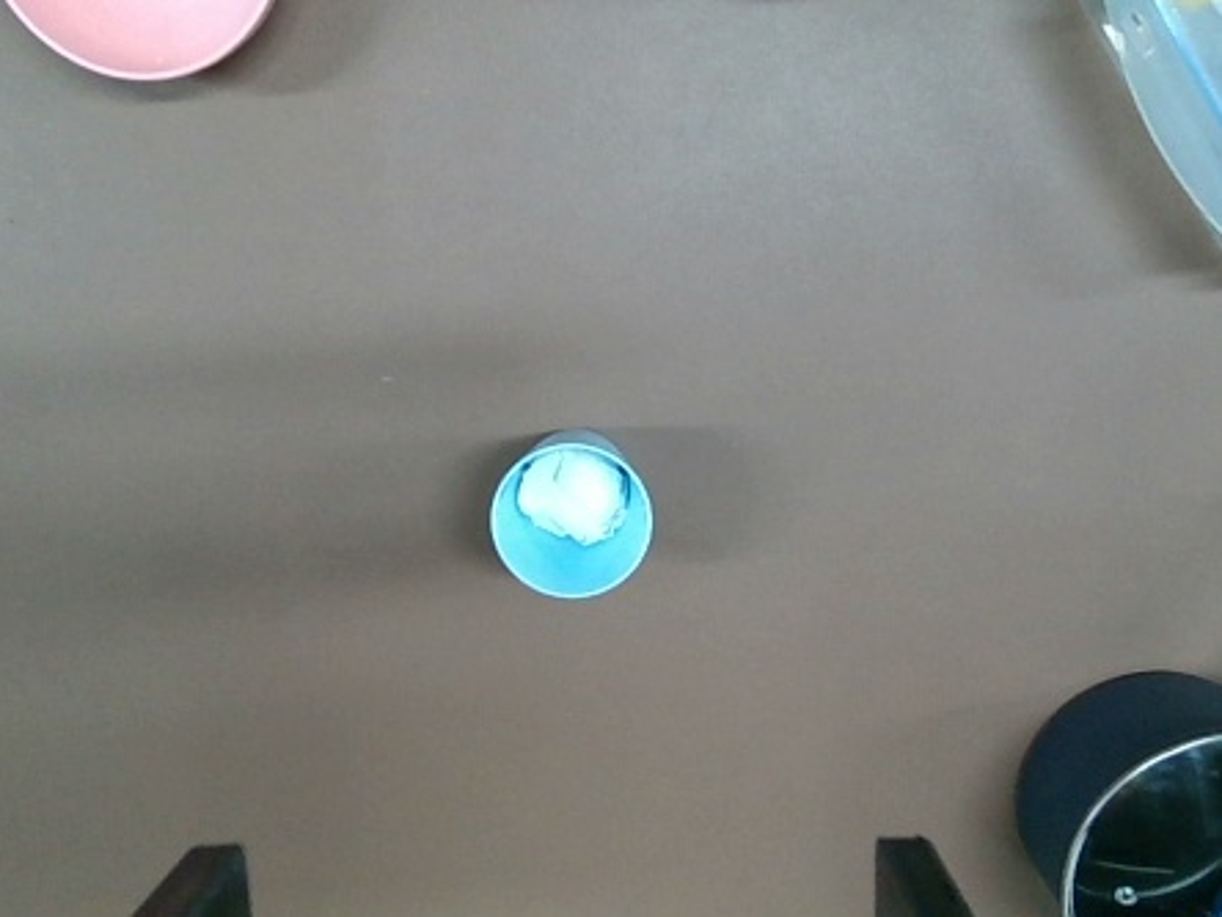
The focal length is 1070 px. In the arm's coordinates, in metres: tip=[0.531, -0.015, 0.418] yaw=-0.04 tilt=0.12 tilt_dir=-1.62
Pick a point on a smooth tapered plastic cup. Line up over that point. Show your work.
Smooth tapered plastic cup: at (565, 565)
Going straight down, the gripper lands at: (609, 394)
Gap right in the image: about -0.023 m
Gap up in the image: about -0.083 m
Image right, in the arm's axes = (cos(yaw), sin(yaw)) = (cos(-0.04), sin(-0.04)) = (0.999, -0.040)
Image up, in the arm's axes = (-sin(yaw), cos(yaw)) = (0.040, 0.999)
Move = gap right * image right + gap up * image up = -0.023 * (0.999, -0.040) + (-0.083) * (0.040, 0.999) = (-0.026, -0.082) m
New position = tip + move = (0.531, -0.015) + (-0.026, -0.082) = (0.505, -0.097) m
Distance to move = sqrt((-0.026)^2 + (-0.082)^2) = 0.086 m
Lined up already (within 0.02 m)? 0.086 >= 0.02, so no
